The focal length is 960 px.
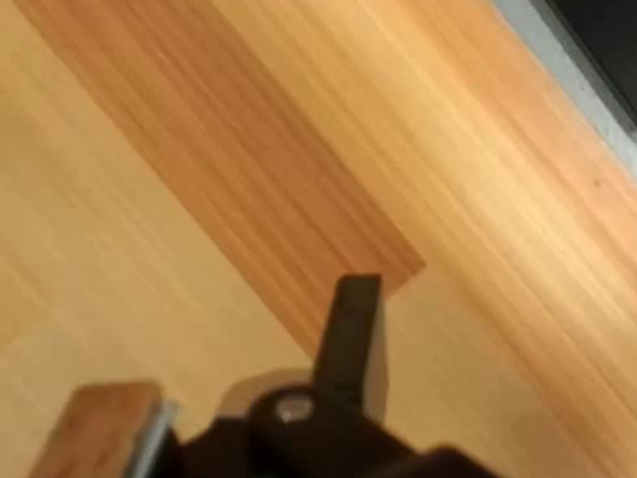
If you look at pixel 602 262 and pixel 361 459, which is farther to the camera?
pixel 602 262

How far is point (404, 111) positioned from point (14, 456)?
0.11 metres

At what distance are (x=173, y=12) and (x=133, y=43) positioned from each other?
0.038 ft

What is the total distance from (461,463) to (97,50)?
0.530ft

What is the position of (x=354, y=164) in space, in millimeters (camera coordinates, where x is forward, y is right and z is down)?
(225, 9, -17)

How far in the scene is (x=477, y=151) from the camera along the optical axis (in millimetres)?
223

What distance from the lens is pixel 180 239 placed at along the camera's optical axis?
22.6 cm

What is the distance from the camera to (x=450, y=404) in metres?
0.22

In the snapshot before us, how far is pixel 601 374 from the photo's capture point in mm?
218

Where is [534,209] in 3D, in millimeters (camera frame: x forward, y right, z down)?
(222, 51, -7)

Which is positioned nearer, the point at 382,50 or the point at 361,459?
the point at 361,459

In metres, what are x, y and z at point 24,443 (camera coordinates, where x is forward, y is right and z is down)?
(0.225, -0.062, 0.044)

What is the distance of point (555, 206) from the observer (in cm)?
22.1

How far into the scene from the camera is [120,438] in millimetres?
110

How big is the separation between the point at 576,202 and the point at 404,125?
4.5cm

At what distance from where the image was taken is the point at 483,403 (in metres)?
0.22

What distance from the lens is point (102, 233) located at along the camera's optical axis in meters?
0.23

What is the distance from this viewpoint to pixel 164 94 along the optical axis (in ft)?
0.75

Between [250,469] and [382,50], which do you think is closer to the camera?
[250,469]

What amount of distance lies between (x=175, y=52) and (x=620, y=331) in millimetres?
122
